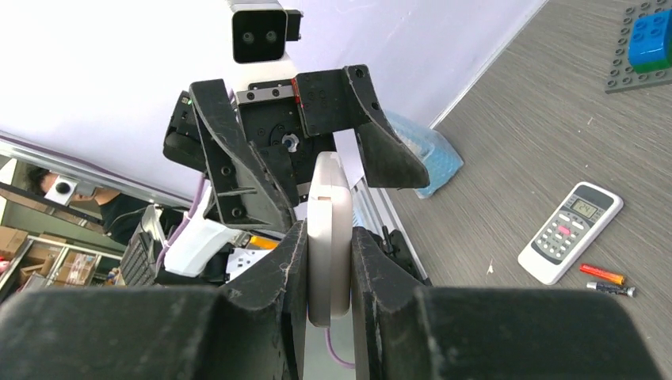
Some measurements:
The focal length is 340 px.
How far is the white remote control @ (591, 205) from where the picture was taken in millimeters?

410

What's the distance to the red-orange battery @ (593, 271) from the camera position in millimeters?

390

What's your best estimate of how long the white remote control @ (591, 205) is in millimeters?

133

